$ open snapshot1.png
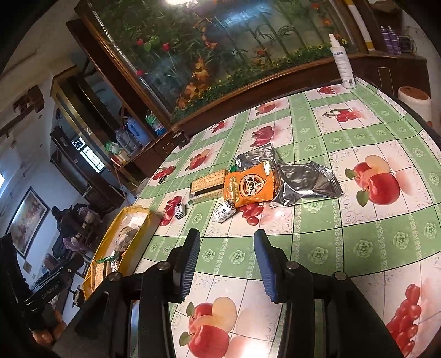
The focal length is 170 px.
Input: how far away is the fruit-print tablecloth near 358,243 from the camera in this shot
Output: Relative to the camera, the fruit-print tablecloth near 358,243 sits at a depth of 130 millimetres.
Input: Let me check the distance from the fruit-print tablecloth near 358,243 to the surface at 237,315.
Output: Between the fruit-print tablecloth near 358,243 and the surface at 237,315, the distance is 152 millimetres.
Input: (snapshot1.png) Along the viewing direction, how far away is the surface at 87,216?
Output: Looking through the camera, the surface at 87,216 is about 2475 millimetres away.
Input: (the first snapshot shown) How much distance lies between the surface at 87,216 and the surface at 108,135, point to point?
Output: The segment joining the surface at 87,216 and the surface at 108,135 has a length of 1796 millimetres.
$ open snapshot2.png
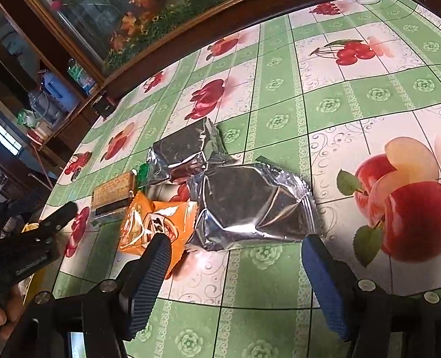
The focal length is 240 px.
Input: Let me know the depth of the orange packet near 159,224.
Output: The orange packet near 159,224 is at a depth of 200 millimetres.
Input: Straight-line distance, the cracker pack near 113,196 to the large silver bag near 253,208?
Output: The vector from the cracker pack near 113,196 to the large silver bag near 253,208 has a length of 175 millimetres.
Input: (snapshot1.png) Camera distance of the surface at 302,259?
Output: Measured from the camera, the surface at 302,259 is 158 millimetres away.
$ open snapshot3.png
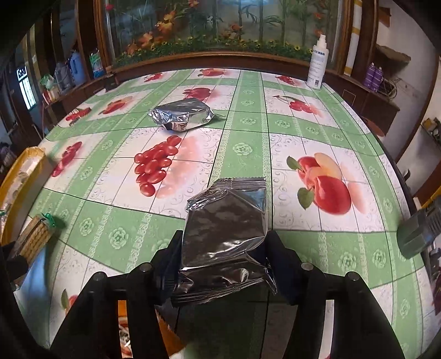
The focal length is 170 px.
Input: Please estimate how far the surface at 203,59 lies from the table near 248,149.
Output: The surface at 203,59 and the table near 248,149 sit about 1076 millimetres from each other.
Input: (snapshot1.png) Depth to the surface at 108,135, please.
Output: From the lens, the surface at 108,135 is about 1812 millimetres away.
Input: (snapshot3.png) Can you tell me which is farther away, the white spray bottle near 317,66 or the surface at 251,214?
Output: Of the white spray bottle near 317,66 and the surface at 251,214, the camera is farther from the white spray bottle near 317,66.
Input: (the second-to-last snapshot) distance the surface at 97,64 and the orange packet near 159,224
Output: Measured in 3D, the distance from the surface at 97,64 to the orange packet near 159,224 is 1502 millimetres.
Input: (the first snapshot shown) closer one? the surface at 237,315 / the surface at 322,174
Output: Of the surface at 322,174 and the surface at 237,315, the one nearer the lens is the surface at 237,315.
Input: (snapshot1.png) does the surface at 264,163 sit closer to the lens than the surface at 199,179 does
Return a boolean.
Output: True
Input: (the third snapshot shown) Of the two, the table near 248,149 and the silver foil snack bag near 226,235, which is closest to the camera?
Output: Between the table near 248,149 and the silver foil snack bag near 226,235, the one more in the foreground is the silver foil snack bag.
